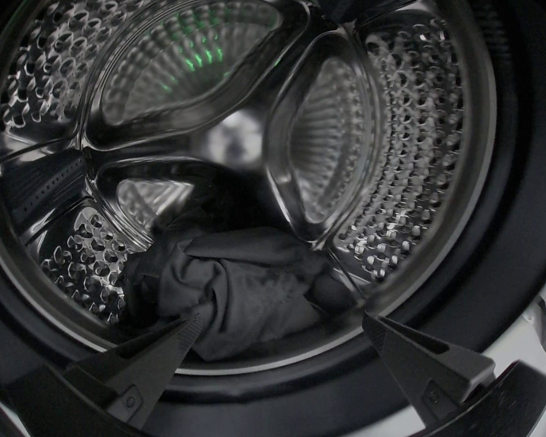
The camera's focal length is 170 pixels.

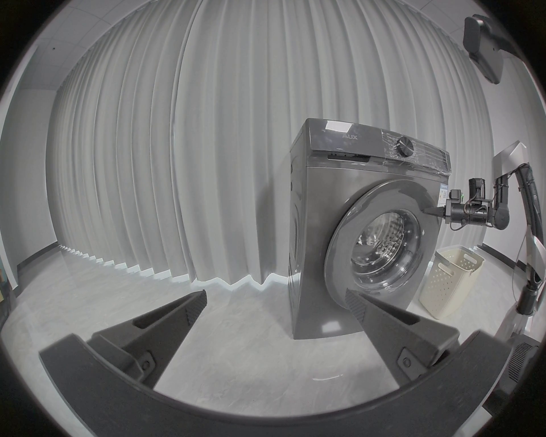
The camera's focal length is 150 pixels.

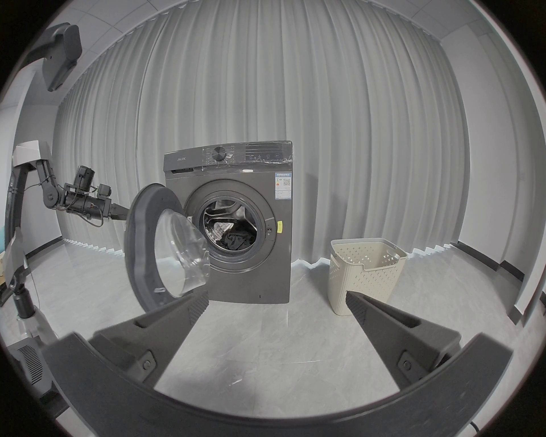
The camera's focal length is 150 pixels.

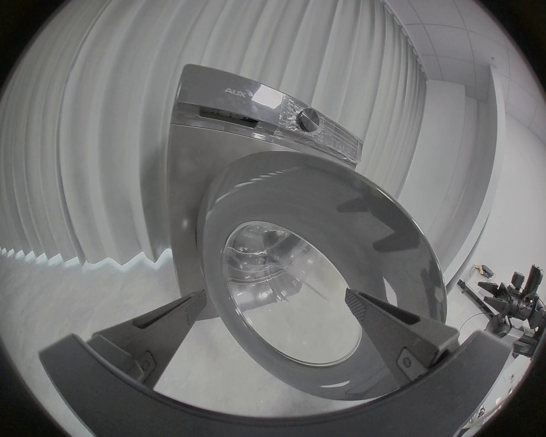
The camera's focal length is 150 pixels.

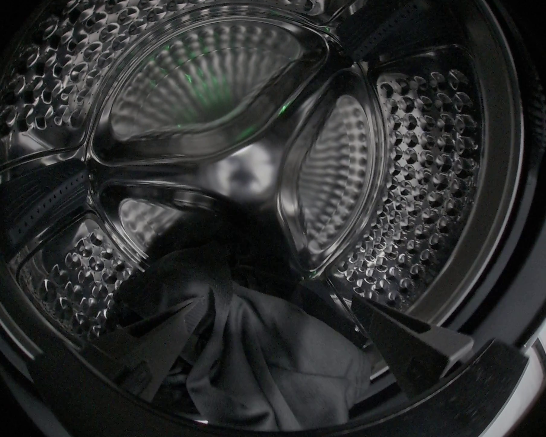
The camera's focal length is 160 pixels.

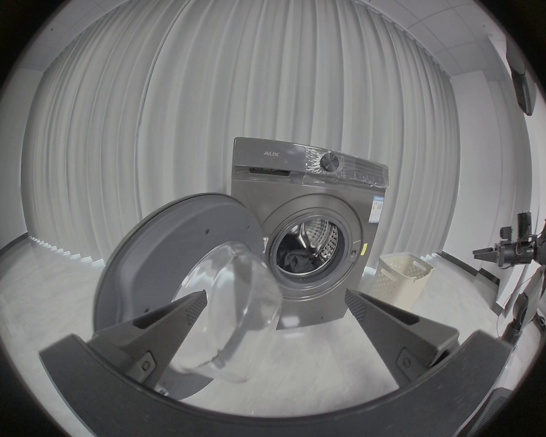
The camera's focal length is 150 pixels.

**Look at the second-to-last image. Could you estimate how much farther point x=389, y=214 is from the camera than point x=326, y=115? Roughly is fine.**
49 millimetres, approximately.

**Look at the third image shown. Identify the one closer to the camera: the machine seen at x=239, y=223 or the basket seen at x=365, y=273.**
The basket, it seems.

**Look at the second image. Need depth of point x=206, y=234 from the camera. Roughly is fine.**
Looks like 854 millimetres.

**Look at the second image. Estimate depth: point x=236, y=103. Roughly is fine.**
619 millimetres, roughly.

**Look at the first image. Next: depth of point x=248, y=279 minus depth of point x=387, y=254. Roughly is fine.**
-81 millimetres, approximately.

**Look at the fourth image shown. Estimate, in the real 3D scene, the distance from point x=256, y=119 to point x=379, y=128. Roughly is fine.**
It comes to 1385 millimetres.

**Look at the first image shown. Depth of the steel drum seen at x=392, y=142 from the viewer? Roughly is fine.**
Looks like 237 millimetres.

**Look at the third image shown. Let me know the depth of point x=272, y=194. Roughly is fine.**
About 600 millimetres.

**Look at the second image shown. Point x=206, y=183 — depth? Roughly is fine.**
Close to 745 millimetres.

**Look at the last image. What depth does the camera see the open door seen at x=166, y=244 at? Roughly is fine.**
Around 136 millimetres.

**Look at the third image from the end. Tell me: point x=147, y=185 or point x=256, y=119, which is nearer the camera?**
Point x=256, y=119 is in front.

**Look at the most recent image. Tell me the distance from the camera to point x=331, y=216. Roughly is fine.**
I'd estimate 498 millimetres.

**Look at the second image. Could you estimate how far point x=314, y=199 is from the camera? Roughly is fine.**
Depth: 364 millimetres.

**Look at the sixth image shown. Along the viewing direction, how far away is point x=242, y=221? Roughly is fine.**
I'd say 290 millimetres.

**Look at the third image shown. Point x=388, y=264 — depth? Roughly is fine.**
Somewhere near 703 millimetres.

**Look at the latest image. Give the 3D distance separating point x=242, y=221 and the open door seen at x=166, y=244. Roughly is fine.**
I'd say 165 millimetres.

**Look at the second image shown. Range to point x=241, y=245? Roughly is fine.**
I'd estimate 878 millimetres.

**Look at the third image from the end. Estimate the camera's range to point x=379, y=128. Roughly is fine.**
1017 millimetres.

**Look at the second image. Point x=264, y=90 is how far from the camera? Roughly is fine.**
Roughly 641 millimetres.

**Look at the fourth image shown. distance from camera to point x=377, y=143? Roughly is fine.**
Somewhere near 1088 millimetres.

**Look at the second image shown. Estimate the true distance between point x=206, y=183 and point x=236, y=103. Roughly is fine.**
That's roughly 446 millimetres.

